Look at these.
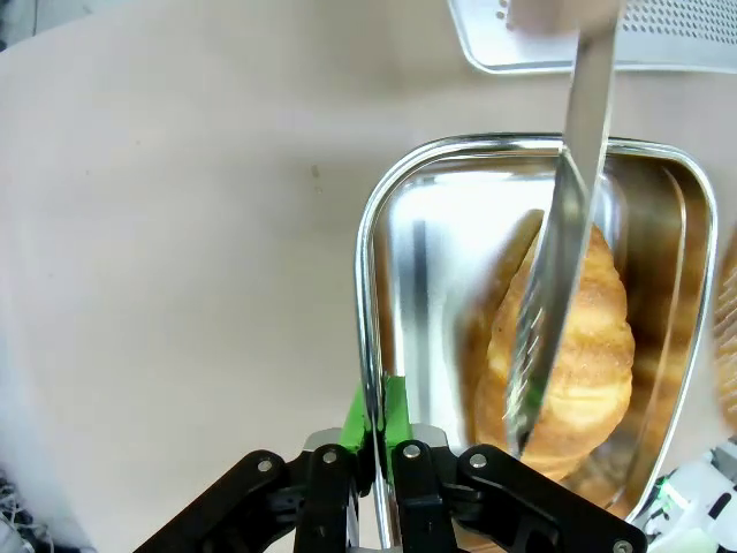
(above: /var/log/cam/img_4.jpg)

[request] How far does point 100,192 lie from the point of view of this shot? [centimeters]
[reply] about 28.4 centimeters
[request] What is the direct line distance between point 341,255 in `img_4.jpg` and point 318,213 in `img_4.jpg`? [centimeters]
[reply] about 3.7 centimeters
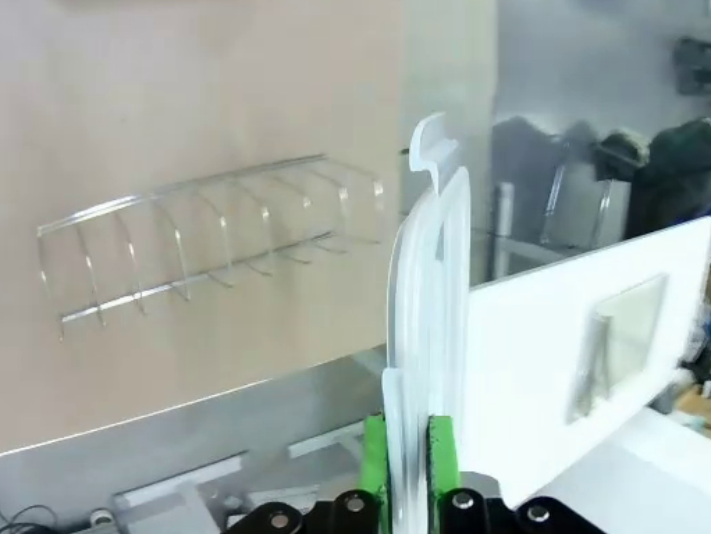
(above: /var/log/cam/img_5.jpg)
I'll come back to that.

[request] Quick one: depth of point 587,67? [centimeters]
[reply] about 210.6 centimeters
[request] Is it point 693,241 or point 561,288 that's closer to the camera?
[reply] point 561,288
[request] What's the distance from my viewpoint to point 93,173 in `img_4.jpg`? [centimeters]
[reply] about 28.0 centimeters
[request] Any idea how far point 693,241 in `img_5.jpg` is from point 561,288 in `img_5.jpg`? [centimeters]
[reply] about 70.2 centimeters
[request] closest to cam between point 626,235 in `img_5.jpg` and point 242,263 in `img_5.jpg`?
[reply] point 242,263 in `img_5.jpg`
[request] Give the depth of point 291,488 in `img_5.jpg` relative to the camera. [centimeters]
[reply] about 177.5 centimeters
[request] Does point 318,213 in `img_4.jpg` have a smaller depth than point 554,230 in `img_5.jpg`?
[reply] yes
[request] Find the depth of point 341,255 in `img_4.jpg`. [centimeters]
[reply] about 32.5 centimeters
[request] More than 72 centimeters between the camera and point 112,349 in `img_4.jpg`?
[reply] no
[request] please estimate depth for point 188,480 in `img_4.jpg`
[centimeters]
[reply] about 34.1 centimeters
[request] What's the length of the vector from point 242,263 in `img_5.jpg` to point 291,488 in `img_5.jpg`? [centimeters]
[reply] about 152.9 centimeters
